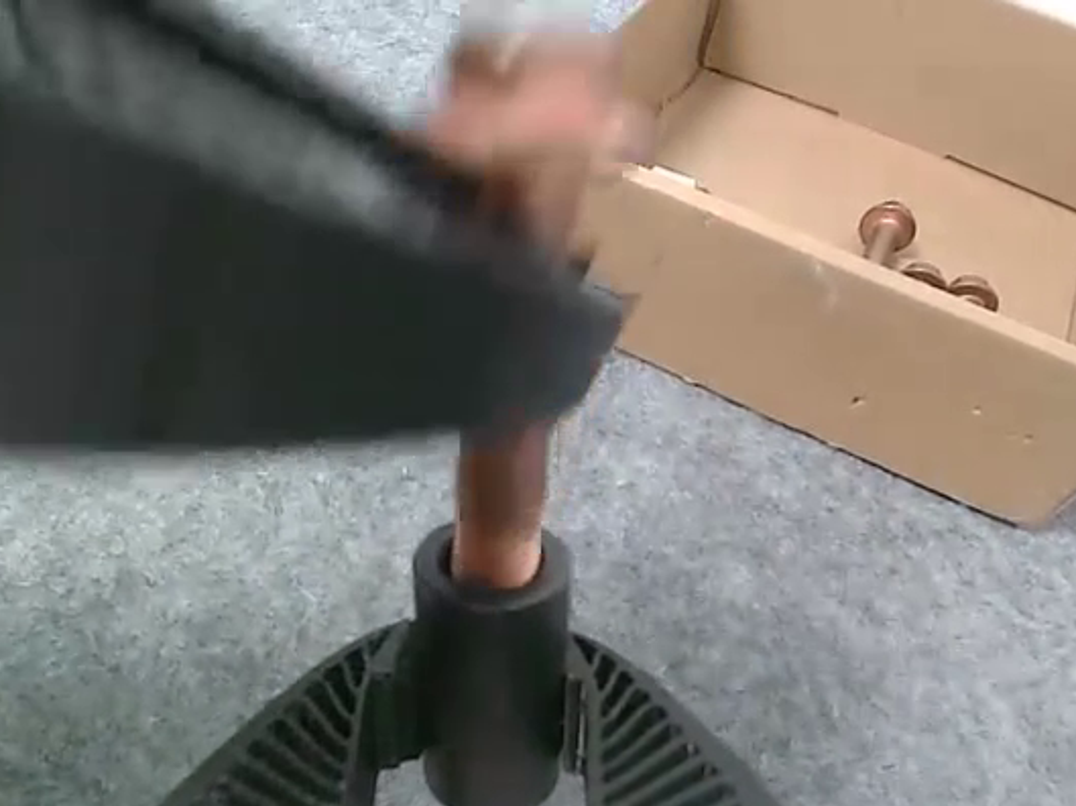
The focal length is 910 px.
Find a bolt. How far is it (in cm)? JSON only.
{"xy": [887, 224], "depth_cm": 35.0}
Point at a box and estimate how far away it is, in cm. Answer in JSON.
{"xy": [1020, 131], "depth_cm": 38.0}
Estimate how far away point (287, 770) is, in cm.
9.7
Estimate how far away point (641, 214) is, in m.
0.270
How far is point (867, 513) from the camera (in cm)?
29.2
